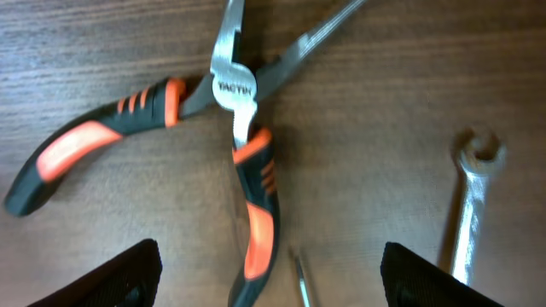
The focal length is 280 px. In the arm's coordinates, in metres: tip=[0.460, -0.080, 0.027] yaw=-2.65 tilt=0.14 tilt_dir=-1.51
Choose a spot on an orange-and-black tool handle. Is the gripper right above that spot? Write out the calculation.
Orange-and-black tool handle: at (145, 111)
Spot straight below the gripper: (267, 223)
Offset right in the image: about -0.043 m
Offset up in the image: about 0.046 m
Image right, in the arm's axes = (cos(yaw), sin(yaw)) = (cos(-2.65), sin(-2.65)) = (-0.882, -0.472)
Image up, in the arm's axes = (-sin(yaw), cos(yaw)) = (0.472, -0.882)
Move = offset right * image right + offset up * image up = -0.043 * (-0.882, -0.472) + 0.046 * (0.472, -0.882) = (0.060, -0.020) m
Goal = tip + move = (0.460, -0.080) + (0.060, -0.020) = (0.520, -0.100) m
Length of the move = sqrt(0.060^2 + (-0.020)^2) = 0.063 m
Lined up (within 0.02 m)? 0.063 >= 0.02, so no
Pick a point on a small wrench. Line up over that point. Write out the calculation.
Small wrench: at (480, 167)
Spot straight below the gripper: (267, 223)
Offset right in the image: about 0.099 m
Offset up in the image: about 0.018 m
Image right, in the arm's axes = (cos(yaw), sin(yaw)) = (cos(-2.65), sin(-2.65)) = (-0.882, -0.472)
Image up, in the arm's axes = (-sin(yaw), cos(yaw)) = (0.472, -0.882)
Move = offset right * image right + offset up * image up = 0.099 * (-0.882, -0.472) + 0.018 * (0.472, -0.882) = (-0.079, -0.063) m
Goal = tip + move = (0.460, -0.080) + (-0.079, -0.063) = (0.381, -0.143) m
Length of the move = sqrt((-0.079)^2 + (-0.063)^2) = 0.101 m
Lined up before the move (within 0.02 m)? 0.101 >= 0.02, so no
